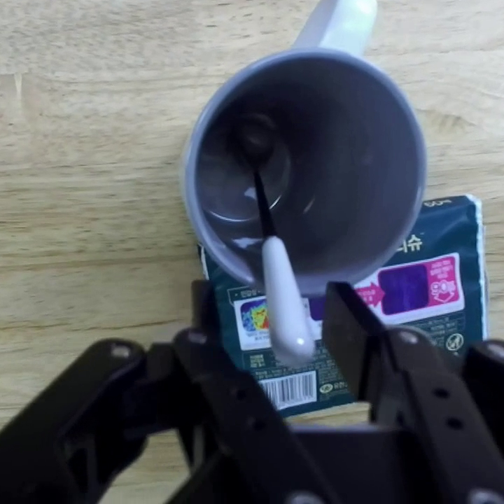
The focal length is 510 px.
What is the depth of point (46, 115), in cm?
28.5
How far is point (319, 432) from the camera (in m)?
0.096
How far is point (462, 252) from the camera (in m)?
0.289
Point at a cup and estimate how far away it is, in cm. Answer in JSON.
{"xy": [342, 173], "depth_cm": 22.7}
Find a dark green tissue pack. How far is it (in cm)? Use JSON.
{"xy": [423, 292], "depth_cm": 28.8}
